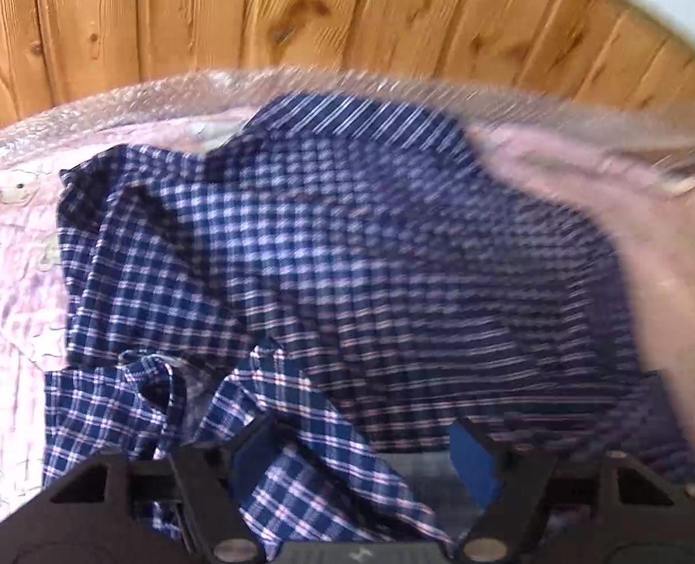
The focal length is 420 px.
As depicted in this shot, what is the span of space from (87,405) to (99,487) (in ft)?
0.36

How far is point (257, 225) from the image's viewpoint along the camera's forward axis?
0.766ft

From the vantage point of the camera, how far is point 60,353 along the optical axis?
18.1 cm

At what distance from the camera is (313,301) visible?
0.720 feet

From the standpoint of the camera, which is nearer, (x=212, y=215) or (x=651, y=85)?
(x=212, y=215)

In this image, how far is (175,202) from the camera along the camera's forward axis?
0.23 m

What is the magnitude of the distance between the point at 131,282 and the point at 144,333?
3.0 cm

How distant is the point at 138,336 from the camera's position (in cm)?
18.9

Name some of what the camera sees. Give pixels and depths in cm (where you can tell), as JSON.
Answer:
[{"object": "wooden plank headboard", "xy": [247, 20]}, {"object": "blue-and-white checked shirt", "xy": [360, 262], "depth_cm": 23.0}]

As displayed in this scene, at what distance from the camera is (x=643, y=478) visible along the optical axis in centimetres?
6.8

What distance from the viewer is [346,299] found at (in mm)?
220

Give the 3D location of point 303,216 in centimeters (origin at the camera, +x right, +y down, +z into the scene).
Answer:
(-2.5, -3.8, 23.8)

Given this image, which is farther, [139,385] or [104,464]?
[139,385]

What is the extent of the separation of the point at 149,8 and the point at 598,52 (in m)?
0.40

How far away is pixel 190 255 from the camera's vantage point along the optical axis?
0.733 feet

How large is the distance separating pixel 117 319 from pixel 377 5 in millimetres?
295

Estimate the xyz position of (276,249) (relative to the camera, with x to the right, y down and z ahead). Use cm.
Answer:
(-3.9, -1.8, 23.1)

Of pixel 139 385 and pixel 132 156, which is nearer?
pixel 139 385
